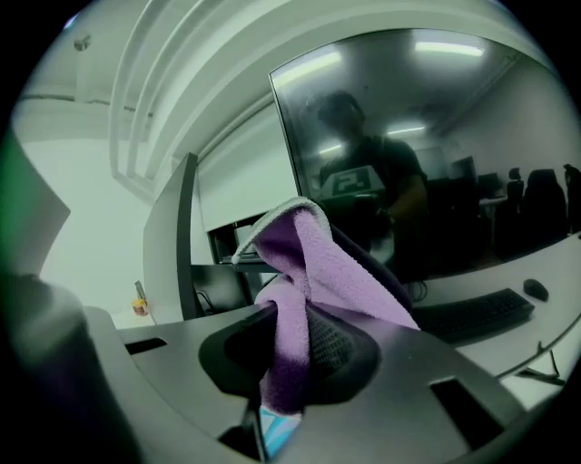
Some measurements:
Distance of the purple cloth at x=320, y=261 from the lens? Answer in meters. 0.096
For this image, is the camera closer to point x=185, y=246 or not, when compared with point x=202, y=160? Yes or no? yes
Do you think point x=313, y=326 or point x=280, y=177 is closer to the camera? point x=313, y=326
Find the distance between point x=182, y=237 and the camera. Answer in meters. 0.126
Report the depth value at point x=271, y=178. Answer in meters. 0.624
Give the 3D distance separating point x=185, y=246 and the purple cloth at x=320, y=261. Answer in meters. 0.139
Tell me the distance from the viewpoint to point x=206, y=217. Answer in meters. 0.949
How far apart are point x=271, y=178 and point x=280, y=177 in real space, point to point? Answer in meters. 0.052
